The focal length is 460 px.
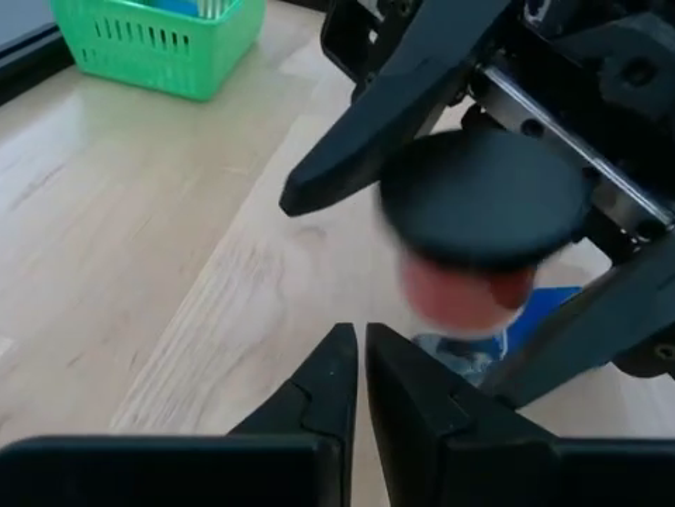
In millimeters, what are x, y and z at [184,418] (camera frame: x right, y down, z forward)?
(-53, 57, 153)

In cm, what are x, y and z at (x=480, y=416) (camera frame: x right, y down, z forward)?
(2.0, 2.2, 6.4)

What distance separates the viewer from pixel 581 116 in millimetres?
120

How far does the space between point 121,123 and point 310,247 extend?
0.468 ft

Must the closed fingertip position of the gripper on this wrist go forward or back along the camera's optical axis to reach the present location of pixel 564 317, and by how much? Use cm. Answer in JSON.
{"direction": "back", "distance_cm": 1.9}

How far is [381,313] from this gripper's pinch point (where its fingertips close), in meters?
0.094

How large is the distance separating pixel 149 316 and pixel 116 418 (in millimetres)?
43

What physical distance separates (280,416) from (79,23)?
296 mm

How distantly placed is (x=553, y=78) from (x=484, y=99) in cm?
1.7

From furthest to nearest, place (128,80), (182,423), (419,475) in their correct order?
(128,80)
(182,423)
(419,475)

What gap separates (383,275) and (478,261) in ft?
0.412

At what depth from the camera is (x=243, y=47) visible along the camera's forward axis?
0.339 m

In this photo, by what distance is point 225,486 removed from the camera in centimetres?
3.5

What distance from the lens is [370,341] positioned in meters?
0.096

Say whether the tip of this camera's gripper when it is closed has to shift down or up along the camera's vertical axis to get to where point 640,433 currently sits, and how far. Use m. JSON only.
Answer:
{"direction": "down", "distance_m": 0.051}

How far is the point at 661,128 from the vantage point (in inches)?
4.46

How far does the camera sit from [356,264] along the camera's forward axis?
8.69 inches

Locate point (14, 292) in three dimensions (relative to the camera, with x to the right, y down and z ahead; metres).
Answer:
(-0.128, 0.015, 0.174)

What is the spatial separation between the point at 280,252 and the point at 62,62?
0.211 meters

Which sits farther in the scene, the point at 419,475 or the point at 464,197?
the point at 464,197

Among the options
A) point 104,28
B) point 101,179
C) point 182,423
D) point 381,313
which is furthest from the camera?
point 104,28

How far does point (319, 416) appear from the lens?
0.063 meters

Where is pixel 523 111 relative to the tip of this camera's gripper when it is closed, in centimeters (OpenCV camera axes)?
(4.4, -5.7, 1.2)

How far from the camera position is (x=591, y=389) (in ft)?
0.639

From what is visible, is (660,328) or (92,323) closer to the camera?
(660,328)

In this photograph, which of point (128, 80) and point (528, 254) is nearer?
point (528, 254)

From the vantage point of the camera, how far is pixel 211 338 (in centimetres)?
17.7
